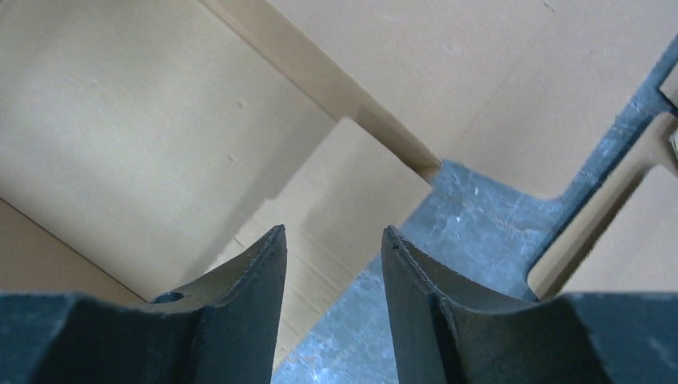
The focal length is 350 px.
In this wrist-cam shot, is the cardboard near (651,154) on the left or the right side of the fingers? Right.
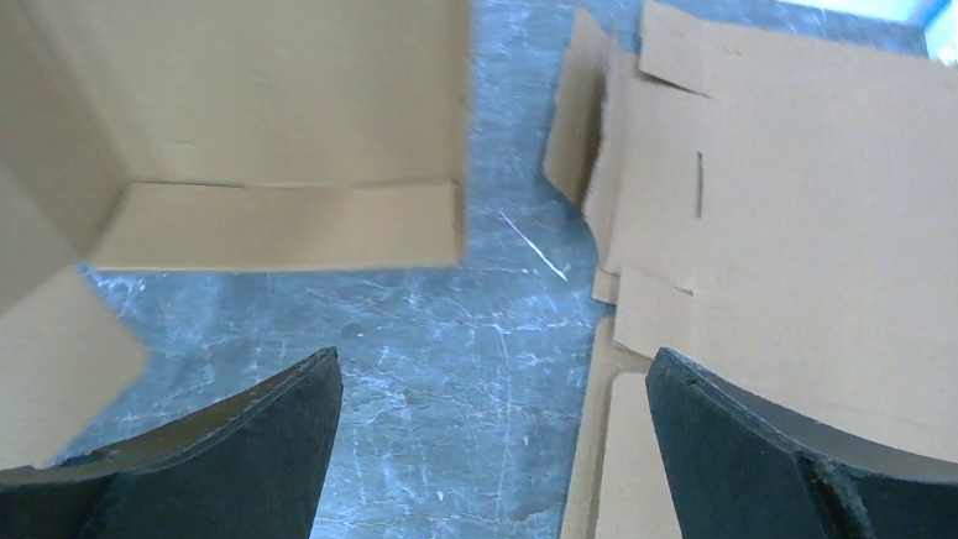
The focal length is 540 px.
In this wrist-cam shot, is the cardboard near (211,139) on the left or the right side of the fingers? Left.
